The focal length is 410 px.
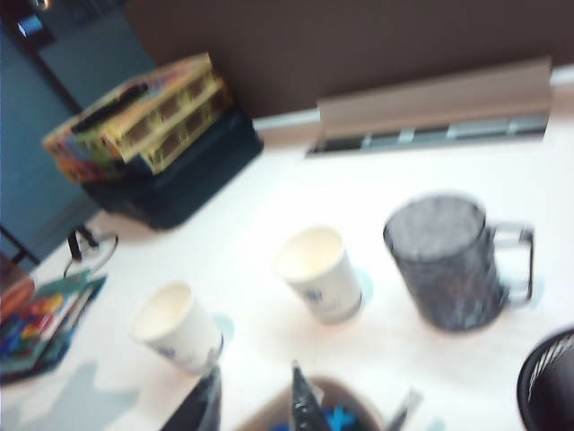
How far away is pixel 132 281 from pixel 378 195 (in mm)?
409

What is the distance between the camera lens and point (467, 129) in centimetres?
57.2

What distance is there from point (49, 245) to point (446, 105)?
9.914ft

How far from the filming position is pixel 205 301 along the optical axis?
52.9cm

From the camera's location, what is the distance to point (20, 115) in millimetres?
2714

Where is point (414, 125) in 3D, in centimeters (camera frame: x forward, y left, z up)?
(64.7, -19.4, 14.1)

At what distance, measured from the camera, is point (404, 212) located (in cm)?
34.5

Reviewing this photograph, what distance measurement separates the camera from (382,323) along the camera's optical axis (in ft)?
1.255

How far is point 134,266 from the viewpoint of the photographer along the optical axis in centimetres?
68.9

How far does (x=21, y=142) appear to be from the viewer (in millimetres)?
2734

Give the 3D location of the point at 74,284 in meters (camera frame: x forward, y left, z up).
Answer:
(0.661, 0.350, -0.113)

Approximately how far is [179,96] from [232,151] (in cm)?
13.8

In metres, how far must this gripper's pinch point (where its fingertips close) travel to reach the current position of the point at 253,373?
0.332

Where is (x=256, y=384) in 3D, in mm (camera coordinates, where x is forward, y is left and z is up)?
(392, 34, -163)

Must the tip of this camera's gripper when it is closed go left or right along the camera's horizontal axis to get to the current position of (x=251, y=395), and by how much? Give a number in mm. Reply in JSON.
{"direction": "left", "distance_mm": 29}

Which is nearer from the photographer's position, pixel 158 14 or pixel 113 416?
pixel 113 416

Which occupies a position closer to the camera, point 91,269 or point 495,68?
point 495,68

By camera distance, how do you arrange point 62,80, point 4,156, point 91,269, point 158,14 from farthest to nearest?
point 62,80
point 4,156
point 158,14
point 91,269

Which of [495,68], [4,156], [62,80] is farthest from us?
[62,80]

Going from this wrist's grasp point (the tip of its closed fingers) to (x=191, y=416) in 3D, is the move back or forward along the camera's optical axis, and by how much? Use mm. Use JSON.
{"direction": "back", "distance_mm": 17}

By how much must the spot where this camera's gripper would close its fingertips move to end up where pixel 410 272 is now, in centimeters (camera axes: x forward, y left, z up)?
(21.5, -9.9, -0.7)

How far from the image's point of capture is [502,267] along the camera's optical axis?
0.374 m

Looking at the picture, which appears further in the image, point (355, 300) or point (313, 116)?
point (313, 116)

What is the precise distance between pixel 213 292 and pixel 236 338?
0.100 m

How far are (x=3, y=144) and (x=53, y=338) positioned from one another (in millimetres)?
2659

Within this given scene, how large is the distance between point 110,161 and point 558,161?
699 millimetres

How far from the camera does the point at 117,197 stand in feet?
2.488
